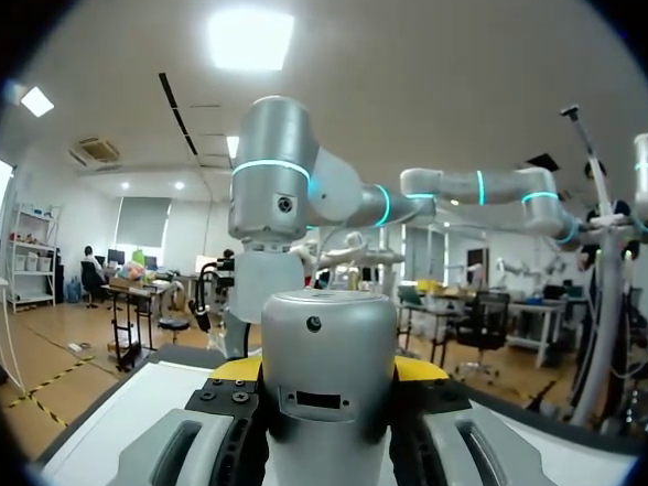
(1) The spot at pixel (376, 368) or the spot at pixel (234, 88): which one is farther away from the camera?
Solution: Farther: the spot at pixel (234, 88)
(2) Between the spot at pixel (176, 96) and the spot at pixel (346, 150), how much farther out is the latter? (Unit: m)
Solution: By about 1.30 m.
(3) What depth does the camera see the spot at pixel (516, 229) at? (Unit: m)
Solution: Maybe 3.52 m.
